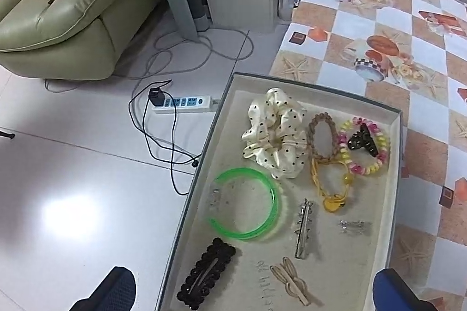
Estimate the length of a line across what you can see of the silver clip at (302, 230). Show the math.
True size ≈ 6.3 cm
Opposite edges: (298, 258), (307, 199)
Size in pixels = √((307 − 298)² + (258 − 199)²) = 60 px
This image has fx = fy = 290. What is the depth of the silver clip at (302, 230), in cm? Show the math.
Distance = focal length × true size ÷ size in pixels = 290 × 6.3 ÷ 60 = 30.4 cm
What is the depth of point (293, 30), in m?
0.383
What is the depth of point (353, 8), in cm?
39.4
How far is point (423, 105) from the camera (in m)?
0.337
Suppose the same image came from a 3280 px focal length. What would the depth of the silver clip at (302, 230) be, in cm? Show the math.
Distance = focal length × true size ÷ size in pixels = 3280 × 6.3 ÷ 60 = 344.4 cm
